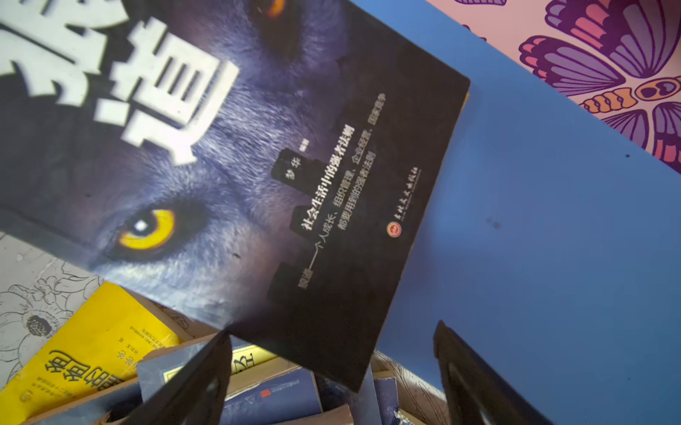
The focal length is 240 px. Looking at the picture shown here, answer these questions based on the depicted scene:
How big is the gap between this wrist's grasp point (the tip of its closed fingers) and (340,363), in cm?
1.2

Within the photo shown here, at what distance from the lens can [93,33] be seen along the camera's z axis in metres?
0.099

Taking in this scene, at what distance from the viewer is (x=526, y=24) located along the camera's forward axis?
1.002 feet

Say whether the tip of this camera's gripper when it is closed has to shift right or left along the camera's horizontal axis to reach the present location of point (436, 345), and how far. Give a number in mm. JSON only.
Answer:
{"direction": "right", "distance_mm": 42}

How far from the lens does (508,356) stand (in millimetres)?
135

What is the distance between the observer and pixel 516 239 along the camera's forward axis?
14.7cm

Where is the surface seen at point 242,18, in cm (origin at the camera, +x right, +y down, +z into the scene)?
(-4.2, -8.1, 11.0)

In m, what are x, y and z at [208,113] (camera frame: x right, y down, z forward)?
(-0.054, -0.038, 0.103)

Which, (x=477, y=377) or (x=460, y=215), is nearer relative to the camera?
(x=477, y=377)

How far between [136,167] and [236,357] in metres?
0.179

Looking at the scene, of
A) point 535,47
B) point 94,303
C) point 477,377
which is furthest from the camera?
point 535,47

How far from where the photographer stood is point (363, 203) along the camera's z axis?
4.29 inches

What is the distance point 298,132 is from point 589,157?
0.198 m

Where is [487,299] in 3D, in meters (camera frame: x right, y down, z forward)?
(0.089, 0.049, 0.139)

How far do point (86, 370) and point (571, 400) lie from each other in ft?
1.205

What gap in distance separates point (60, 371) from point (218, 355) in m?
0.253

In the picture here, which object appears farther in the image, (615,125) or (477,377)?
(615,125)

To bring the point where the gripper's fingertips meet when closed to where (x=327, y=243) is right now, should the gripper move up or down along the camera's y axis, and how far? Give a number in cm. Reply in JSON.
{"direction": "up", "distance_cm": 3.6}

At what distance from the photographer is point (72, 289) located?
23.6 centimetres

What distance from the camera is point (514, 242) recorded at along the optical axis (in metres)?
0.146

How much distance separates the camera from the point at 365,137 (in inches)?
4.44

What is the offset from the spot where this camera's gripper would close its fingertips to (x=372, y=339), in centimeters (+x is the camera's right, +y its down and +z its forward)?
(1.6, 0.2, 0.8)

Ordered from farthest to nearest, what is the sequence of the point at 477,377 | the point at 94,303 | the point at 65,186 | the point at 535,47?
the point at 535,47 > the point at 94,303 > the point at 65,186 > the point at 477,377

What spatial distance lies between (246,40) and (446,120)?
102mm

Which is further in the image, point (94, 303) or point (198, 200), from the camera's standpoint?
point (94, 303)

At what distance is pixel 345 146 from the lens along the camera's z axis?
111 mm

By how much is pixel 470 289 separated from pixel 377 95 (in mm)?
114
